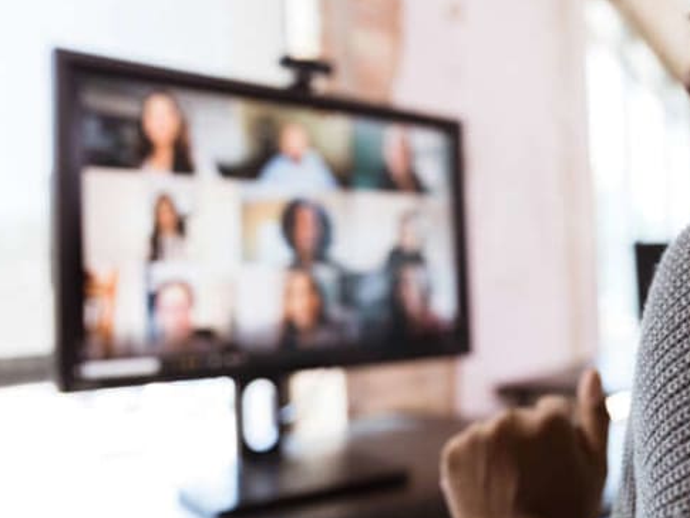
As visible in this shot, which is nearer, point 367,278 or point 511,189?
point 367,278

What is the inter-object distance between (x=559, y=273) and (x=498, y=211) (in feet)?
1.40

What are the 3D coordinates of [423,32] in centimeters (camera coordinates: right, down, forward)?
(18, -53, 171)

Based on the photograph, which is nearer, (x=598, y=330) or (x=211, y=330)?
(x=211, y=330)

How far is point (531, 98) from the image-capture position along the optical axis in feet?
7.01

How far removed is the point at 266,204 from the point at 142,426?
1.54 feet

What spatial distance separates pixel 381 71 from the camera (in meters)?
1.57

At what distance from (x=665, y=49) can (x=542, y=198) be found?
174cm

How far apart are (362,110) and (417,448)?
0.48 metres

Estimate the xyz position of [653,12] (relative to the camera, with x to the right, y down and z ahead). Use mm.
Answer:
(1388, -1108, 3273)

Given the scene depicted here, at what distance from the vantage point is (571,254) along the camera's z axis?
229 cm

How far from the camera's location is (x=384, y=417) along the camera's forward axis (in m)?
1.30

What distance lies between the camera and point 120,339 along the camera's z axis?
79cm

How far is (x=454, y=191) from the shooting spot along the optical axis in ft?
3.60

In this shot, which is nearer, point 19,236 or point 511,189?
point 19,236

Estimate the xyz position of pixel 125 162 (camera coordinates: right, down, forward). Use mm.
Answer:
(-240, -105, 813)

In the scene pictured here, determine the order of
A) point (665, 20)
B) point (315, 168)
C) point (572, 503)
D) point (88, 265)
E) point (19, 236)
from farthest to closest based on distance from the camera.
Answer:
point (665, 20) → point (19, 236) → point (315, 168) → point (88, 265) → point (572, 503)

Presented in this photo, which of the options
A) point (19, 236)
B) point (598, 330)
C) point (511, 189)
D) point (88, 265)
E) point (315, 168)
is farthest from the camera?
point (598, 330)

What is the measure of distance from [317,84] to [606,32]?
6.23ft

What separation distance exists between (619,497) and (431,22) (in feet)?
4.62

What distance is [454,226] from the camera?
1095 millimetres

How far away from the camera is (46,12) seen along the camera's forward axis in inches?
47.6

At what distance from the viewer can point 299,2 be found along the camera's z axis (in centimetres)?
151
